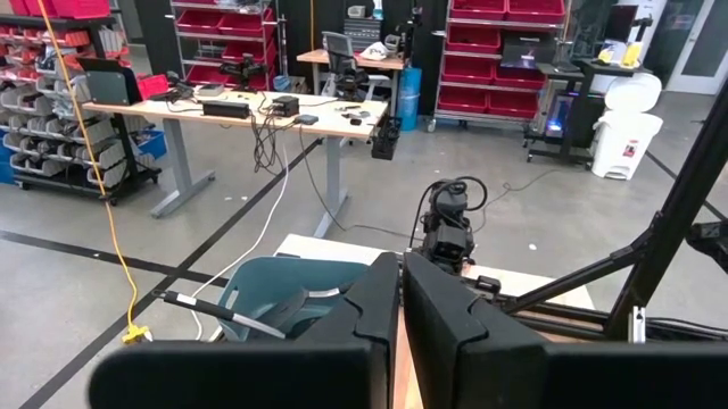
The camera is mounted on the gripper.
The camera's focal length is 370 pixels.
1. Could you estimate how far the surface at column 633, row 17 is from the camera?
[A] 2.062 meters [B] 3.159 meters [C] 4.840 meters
[B] 3.159 meters
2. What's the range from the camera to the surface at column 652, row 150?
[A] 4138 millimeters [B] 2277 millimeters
[A] 4138 millimeters
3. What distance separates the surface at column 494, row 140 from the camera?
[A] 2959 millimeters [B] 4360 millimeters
[B] 4360 millimeters
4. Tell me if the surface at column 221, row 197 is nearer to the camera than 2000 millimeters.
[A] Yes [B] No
[B] No
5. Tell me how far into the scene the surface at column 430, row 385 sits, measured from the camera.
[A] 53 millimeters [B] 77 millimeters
[B] 77 millimeters
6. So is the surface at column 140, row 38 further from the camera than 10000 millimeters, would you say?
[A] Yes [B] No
[B] No
